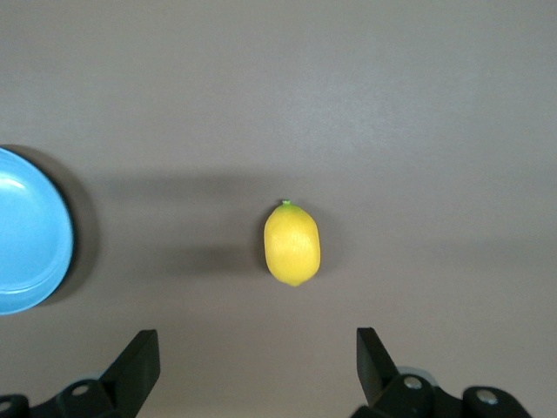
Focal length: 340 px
- hand-cam up/down offset from the tool axis to the blue plate @ [36, 221] (inches): 0.8 up
- left or right from the fingertips to the dimpled waxy lemon @ [292, 252]: right
- the blue plate @ [36, 221] forward separation from the gripper tips along the gripper's axis (inches): 9.1
- L/R offset from the fingertips to the blue plate @ [36, 221] (inches): 10.7 to the left
